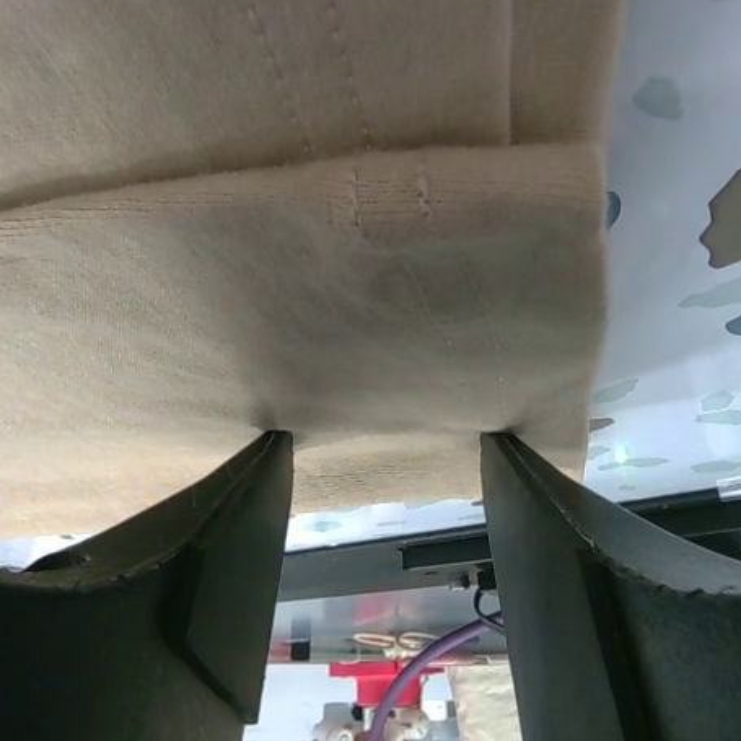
How distant is the tan cloth located at (87, 321) from the gripper fingertips in centimetres?

7.3

